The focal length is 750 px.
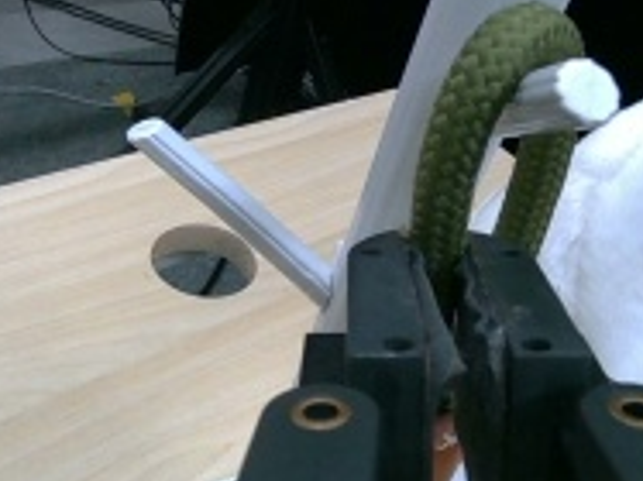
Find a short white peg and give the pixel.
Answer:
[569,94]

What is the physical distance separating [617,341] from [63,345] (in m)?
0.21

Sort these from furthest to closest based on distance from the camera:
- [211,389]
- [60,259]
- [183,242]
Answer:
[183,242], [60,259], [211,389]

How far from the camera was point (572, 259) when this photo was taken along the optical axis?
229mm

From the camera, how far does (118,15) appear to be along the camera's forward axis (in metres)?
1.81

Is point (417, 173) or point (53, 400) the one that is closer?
point (417, 173)

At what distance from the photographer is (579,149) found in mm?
238

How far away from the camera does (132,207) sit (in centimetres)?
37.2

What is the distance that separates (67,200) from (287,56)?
110.0 centimetres

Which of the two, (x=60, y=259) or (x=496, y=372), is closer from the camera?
(x=496, y=372)

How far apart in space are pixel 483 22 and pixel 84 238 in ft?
0.95

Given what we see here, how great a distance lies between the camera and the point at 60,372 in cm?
29.2

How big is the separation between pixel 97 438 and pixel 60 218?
0.395ft

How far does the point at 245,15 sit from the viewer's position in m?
1.44

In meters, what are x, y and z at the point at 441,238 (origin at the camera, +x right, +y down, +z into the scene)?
(0.017, 0.000, 0.106)

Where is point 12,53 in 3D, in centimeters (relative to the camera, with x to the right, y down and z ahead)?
(-63.8, -38.8, 158.8)

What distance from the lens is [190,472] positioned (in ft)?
0.90

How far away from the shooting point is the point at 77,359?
0.979 feet
